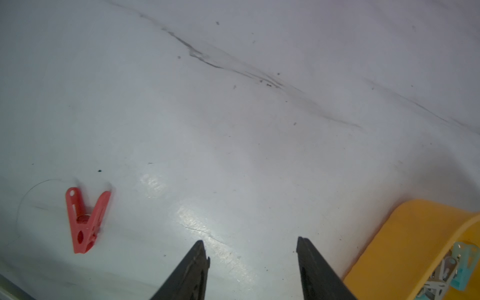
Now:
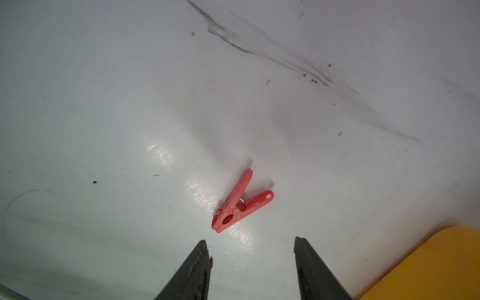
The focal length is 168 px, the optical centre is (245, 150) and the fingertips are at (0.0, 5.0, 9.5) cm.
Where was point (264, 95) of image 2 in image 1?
[232, 97]
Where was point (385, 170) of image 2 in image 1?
[337, 152]
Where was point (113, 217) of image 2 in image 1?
[112, 202]
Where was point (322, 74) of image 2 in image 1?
[274, 79]
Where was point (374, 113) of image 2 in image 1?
[318, 106]
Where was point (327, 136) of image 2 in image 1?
[285, 127]
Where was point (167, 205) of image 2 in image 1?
[159, 190]
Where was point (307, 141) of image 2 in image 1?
[270, 131]
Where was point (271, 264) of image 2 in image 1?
[253, 247]
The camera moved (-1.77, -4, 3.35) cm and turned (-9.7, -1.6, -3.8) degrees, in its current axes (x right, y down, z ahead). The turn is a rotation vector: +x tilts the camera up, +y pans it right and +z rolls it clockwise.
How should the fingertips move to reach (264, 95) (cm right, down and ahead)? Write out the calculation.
In image 1: (232, 97)
Lens distortion: small
Corrected for the turn = (232, 97) rotated by (9.7, 1.6, 3.8) degrees = (241, 63)
Disparity in y = 63 - 95 = -32 px
Pixels from centre = 63 - 150 = -87 px
Depth = (focal length · move down - pixels from centre · move ahead) / disparity = (168 · (-4) - (-87) · 3.35) / (-32) = (-672 - (-291.45)) / (-32) = -380.55 / (-32) = 11.9 cm
Right of the camera ≈ 1.3 cm
Down from the camera ≈ -3.6 cm
From the fingertips = (right, down, depth) - fingertips = (1.3, -3.6, 11.9) - (0.0, 5.0, 9.5) = (1.3, -8.6, 2.4) cm
Between the fingers? no
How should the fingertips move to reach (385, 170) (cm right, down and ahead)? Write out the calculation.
In image 1: (337, 152)
Lens distortion: small
Corrected for the turn = (337, 152) rotated by (9.7, 1.6, 3.8) degrees = (345, 130)
Disparity in x = 345 - 385 = -40 px
Pixels from centre = 345 - 245 = 100 px
Depth = (focal length · move right - pixels from centre · move ahead) / disparity = (168 · (-1.77) - 100 · 3.35) / (-40) = (-297.36 - 335) / (-40) = -632.36 / (-40) = 15.8 cm
Right of the camera = (x - centre x) · depth / focal length = (385 - 245) · 15.8 / 168 = 13.2 cm
Down from the camera = (y - centre y) · depth / focal length = (170 - 150) · 15.8 / 168 = 1.9 cm
From the fingertips = (right, down, depth) - fingertips = (13.2, 1.9, 15.8) - (0.0, 5.0, 9.5) = (13.2, -3.1, 6.3) cm
Between the fingers? no
